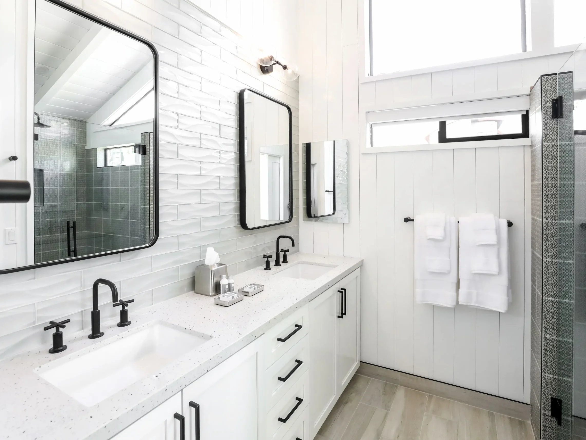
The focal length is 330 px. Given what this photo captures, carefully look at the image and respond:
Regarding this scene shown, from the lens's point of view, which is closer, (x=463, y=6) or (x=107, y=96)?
(x=107, y=96)

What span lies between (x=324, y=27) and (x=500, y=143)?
5.14 feet

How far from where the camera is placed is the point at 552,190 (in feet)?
5.20

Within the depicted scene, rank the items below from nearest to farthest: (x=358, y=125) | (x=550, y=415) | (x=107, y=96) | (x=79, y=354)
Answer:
(x=79, y=354)
(x=107, y=96)
(x=550, y=415)
(x=358, y=125)

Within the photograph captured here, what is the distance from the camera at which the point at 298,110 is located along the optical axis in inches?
105

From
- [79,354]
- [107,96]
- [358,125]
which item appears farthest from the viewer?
[358,125]

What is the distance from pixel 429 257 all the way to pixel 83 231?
1.90m

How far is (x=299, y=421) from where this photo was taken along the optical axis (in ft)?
5.15

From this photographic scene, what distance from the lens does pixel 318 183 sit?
2596mm

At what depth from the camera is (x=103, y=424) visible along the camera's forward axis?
73 cm

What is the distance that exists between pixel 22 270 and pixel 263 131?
59.9 inches

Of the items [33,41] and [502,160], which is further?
[502,160]

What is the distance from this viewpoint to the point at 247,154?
2048 mm

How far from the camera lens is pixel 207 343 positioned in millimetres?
1102

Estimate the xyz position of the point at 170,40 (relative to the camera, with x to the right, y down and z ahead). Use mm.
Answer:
(-579, -847, 1552)

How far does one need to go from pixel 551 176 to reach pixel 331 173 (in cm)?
137

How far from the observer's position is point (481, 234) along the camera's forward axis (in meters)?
1.97

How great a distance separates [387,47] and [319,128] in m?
0.78

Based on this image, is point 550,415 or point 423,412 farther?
point 423,412

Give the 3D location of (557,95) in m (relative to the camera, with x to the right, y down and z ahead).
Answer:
(1.25, -0.58, 1.53)

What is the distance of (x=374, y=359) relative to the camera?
2.45m

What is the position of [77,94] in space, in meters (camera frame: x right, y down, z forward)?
(-0.79, -0.46, 1.20)

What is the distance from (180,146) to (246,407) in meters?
1.19
